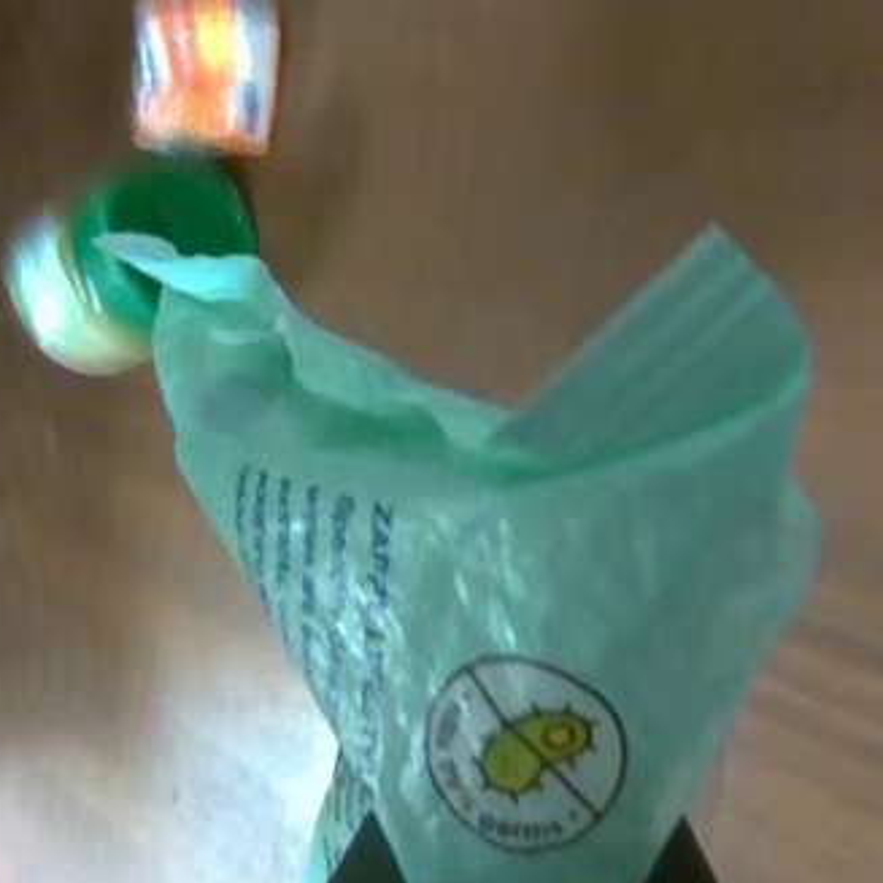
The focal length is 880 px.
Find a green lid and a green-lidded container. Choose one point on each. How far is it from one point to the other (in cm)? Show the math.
Green lid: pixel (174, 201), depth ~ 34.4 cm
Green-lidded container: pixel (82, 295), depth ~ 33.2 cm
Offset in the image plane ~ 5.0 cm
Depth offset = 34.4 - 33.2 = 1.2 cm
Straight-line distance = sqrt(offset in the image plane**2 + depth offset**2) = sqrt(5.0**2 + 1.2**2) = 5.1 cm
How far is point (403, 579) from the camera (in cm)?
7.1
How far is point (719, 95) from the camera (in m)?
0.240
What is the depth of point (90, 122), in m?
0.460
